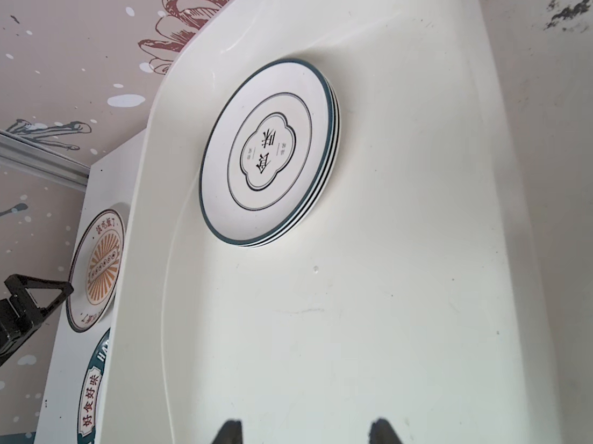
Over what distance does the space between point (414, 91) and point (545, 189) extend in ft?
0.410

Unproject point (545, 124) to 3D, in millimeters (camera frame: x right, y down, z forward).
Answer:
(158, -58, 227)

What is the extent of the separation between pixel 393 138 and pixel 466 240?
0.329 feet

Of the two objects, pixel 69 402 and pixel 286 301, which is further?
pixel 69 402

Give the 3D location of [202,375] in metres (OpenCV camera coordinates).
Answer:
(-0.093, 0.143, 0.359)

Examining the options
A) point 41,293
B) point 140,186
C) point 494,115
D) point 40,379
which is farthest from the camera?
point 40,379

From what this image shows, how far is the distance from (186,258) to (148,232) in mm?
47

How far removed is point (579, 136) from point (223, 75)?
13.03 inches

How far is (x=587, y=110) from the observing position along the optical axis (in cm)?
21.5

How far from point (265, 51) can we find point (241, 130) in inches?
3.17

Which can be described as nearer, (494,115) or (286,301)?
(494,115)

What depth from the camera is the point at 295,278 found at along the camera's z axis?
1.049 ft

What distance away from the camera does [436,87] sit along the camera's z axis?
28.2cm

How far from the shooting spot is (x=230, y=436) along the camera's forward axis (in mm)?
86

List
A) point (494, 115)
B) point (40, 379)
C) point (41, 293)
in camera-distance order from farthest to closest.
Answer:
point (40, 379), point (41, 293), point (494, 115)

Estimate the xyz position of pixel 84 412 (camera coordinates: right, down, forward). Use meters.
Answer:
(-0.279, 0.235, 0.478)

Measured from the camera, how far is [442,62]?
0.931 feet

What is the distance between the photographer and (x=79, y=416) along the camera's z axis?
18.76 inches

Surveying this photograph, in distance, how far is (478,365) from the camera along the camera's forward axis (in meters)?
0.214

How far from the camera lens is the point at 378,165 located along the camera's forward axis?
29.7cm

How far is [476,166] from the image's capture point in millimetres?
246

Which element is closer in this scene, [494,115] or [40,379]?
[494,115]

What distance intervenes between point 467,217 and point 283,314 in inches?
6.61
